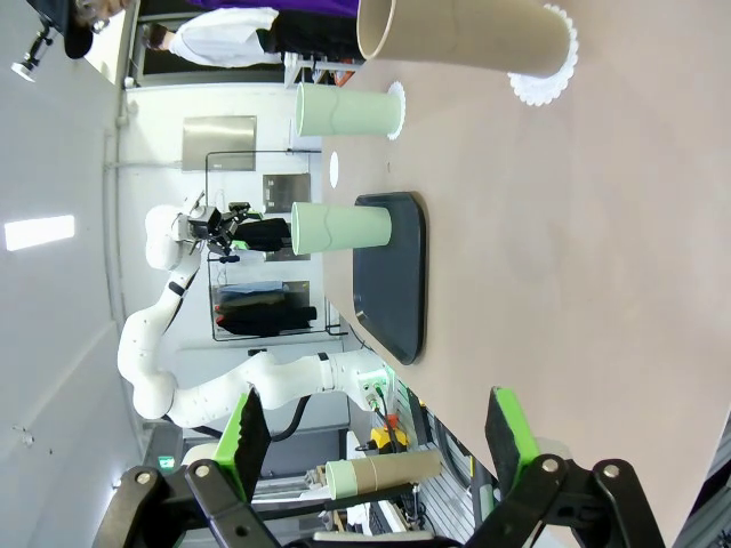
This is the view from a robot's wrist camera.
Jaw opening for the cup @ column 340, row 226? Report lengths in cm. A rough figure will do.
Around 7 cm across.
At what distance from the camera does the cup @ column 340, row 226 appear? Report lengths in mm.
649 mm from the camera.
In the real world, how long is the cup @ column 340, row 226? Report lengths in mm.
Around 165 mm, longest side.
